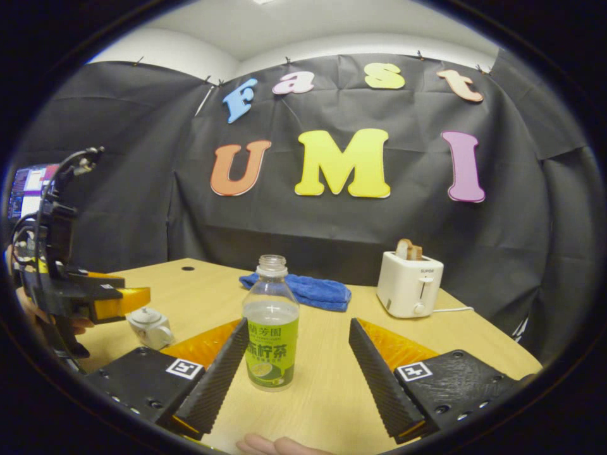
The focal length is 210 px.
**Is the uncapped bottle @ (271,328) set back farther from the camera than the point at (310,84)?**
no

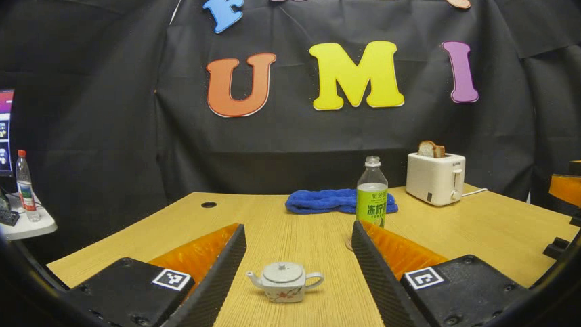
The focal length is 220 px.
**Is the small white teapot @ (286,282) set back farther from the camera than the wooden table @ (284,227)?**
no

